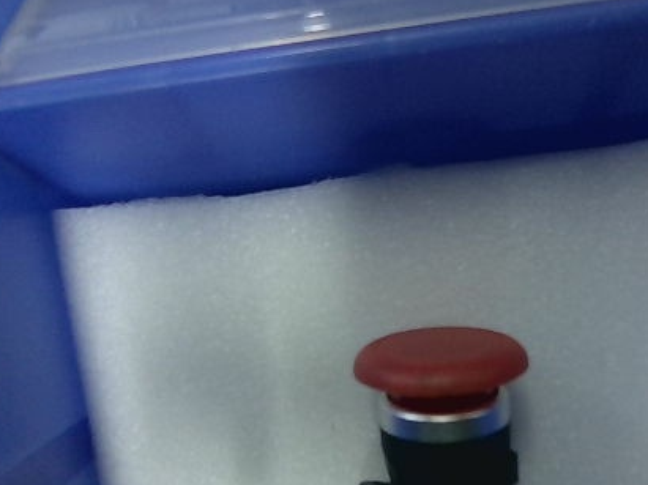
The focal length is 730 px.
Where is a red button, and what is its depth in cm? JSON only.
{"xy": [440, 361], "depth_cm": 16.7}
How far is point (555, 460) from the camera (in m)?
0.196
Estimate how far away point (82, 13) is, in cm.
15.7
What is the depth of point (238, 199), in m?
0.188
